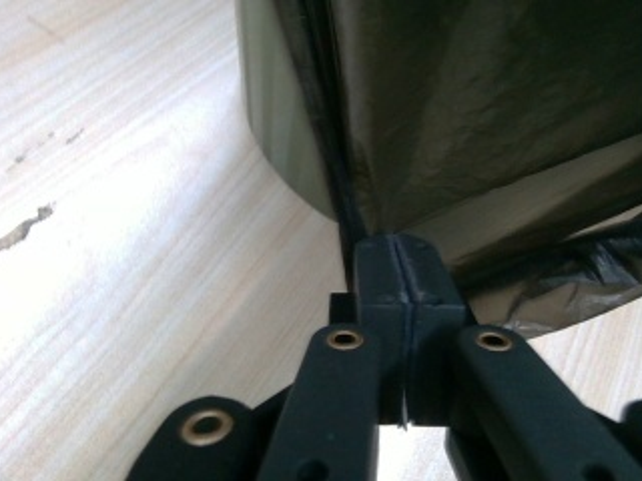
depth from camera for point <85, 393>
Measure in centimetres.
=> Looks like 14.6 centimetres.
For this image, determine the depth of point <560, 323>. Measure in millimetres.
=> Approximately 185 millimetres.
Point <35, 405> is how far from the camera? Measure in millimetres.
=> It's roughly 142 millimetres from the lens.
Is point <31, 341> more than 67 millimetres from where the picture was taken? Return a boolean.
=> true
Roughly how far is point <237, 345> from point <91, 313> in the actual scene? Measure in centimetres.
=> I'd say 5.1 centimetres.
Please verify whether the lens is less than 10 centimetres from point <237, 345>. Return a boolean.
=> false
